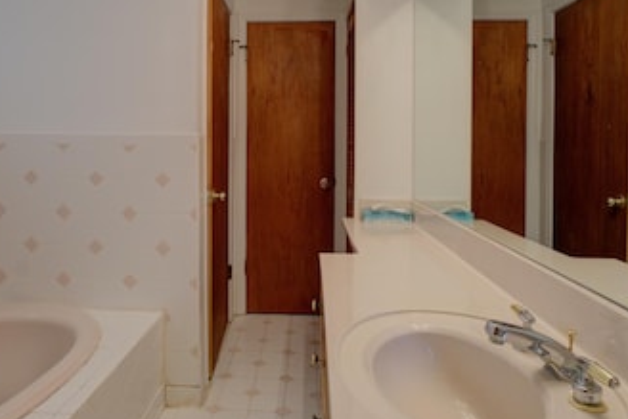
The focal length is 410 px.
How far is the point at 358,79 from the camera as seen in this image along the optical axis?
191cm

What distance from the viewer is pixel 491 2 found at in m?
1.22

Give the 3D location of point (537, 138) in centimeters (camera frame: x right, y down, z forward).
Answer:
(60, -21, 118)

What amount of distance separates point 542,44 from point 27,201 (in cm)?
202

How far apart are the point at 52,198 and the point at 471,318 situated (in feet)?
5.59

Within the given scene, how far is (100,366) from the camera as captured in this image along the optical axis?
55.2 inches

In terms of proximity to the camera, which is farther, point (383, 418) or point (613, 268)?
point (613, 268)

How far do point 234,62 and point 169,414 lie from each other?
6.28ft

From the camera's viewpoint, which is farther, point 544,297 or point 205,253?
point 205,253

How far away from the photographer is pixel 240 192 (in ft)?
8.69

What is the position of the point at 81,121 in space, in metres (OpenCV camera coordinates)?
(-1.04, -0.40, 1.69)

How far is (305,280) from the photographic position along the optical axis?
9.05 ft

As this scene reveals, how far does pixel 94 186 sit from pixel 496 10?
1678 mm

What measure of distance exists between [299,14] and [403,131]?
115 centimetres

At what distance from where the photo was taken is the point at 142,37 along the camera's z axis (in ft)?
5.37

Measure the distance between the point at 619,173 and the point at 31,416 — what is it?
5.01ft

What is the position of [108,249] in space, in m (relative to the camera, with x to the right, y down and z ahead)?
(-0.92, 0.16, 1.79)

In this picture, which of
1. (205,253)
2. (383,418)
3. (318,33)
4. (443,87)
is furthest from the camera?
(318,33)

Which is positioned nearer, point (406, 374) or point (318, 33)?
point (406, 374)

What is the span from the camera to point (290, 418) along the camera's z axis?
1.87 meters

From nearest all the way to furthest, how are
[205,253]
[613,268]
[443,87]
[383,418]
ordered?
[383,418], [613,268], [443,87], [205,253]

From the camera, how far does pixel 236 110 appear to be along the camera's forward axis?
2.57 meters

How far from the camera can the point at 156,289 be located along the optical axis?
6.00ft
